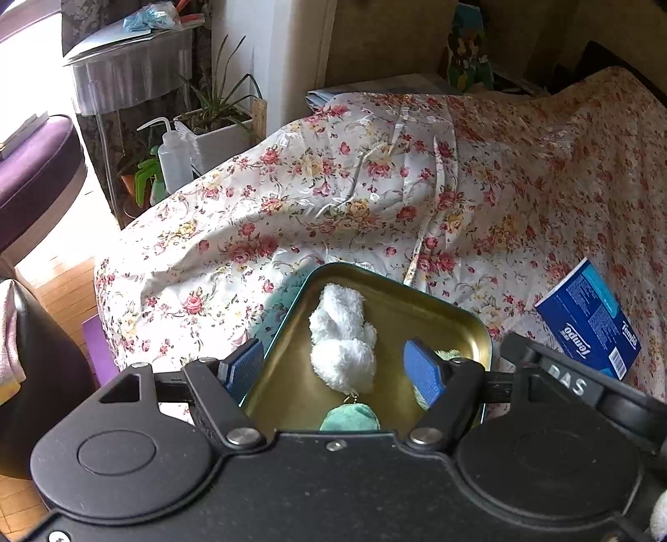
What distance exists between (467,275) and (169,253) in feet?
1.15

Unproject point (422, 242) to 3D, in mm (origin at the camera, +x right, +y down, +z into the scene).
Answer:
(102, -35, 363)

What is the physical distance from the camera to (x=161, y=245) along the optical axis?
334 mm

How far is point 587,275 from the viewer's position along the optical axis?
300mm

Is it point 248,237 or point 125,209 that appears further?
point 125,209

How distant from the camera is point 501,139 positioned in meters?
0.43

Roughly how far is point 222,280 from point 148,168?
51.4 centimetres

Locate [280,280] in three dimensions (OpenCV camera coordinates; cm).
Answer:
(-5.6, 0.9, 30.7)

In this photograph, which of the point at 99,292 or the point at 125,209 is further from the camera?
the point at 125,209

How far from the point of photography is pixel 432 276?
35.1 cm

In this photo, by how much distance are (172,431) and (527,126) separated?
28.04 inches

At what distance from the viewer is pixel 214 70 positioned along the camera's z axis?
1.915ft

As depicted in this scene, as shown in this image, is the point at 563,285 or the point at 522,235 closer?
the point at 563,285

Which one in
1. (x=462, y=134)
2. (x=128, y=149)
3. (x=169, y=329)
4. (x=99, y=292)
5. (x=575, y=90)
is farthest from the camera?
(x=128, y=149)

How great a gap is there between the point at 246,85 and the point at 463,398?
601 mm

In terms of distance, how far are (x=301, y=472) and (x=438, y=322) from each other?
0.29m

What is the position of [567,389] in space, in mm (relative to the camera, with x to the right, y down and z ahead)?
(71, 37, 72)

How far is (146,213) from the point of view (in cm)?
37.2

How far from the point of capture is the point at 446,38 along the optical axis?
50.8 centimetres

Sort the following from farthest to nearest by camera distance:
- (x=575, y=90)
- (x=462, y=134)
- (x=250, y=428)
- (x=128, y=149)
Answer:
1. (x=128, y=149)
2. (x=575, y=90)
3. (x=462, y=134)
4. (x=250, y=428)

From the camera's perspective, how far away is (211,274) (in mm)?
317

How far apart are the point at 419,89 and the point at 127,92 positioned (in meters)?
0.58

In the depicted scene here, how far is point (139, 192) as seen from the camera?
0.64 metres
